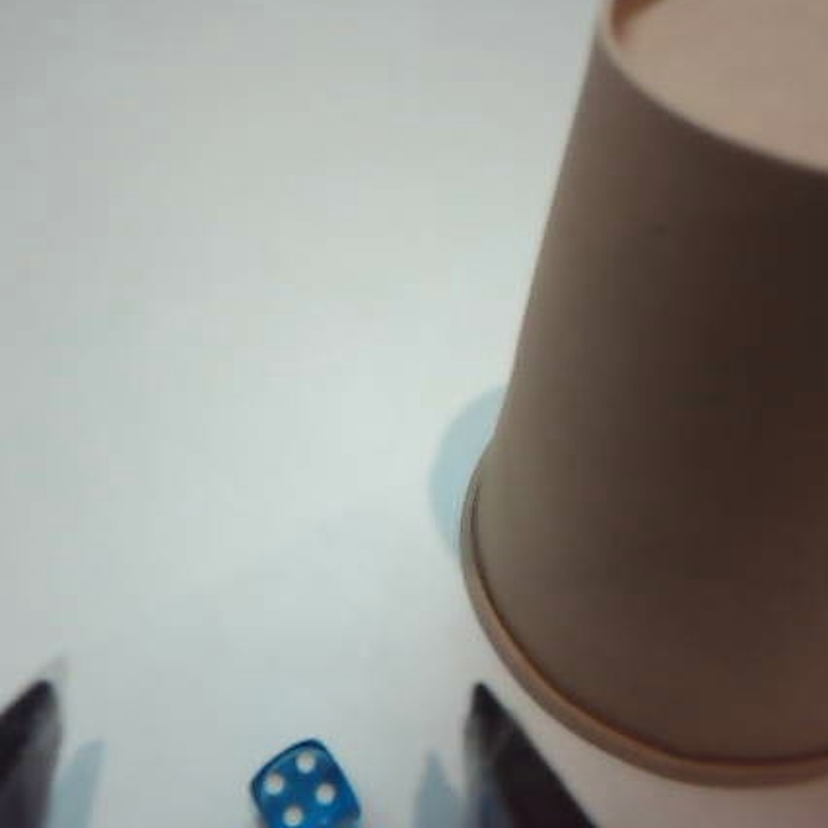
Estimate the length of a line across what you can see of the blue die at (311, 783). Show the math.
Physical size ≈ 1.3 cm
Edges: (251, 783), (348, 783)
Apparent size = 348 - 251 = 97 px
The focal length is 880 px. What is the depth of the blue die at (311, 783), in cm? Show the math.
Depth = focal length · physical size / apparent size = 880 · 1.3 / 97 = 11.8 cm
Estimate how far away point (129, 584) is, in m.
0.15
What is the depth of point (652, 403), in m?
0.09
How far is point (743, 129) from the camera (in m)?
0.08
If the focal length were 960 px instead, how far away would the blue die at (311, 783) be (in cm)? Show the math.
Depth = focal length · physical size / apparent size = 960 · 1.3 / 97 = 12.9 cm
